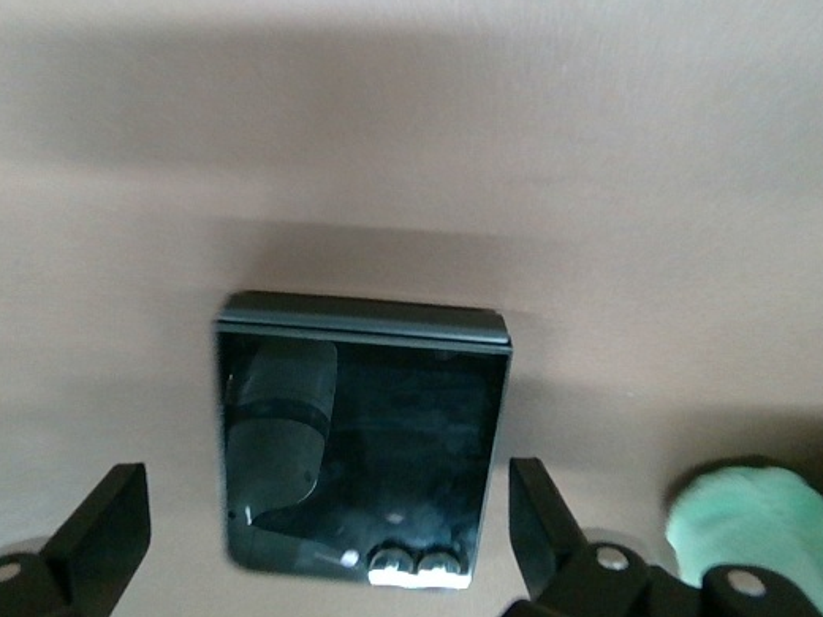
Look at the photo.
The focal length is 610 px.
Operator: What do the fingertips have to move, sideways, up/down and forward/back, to reach the green plush toy, in inches? Format: JSON Positive means left and down and forward.
Robot: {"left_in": -4.1, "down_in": 0.1, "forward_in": -0.7}
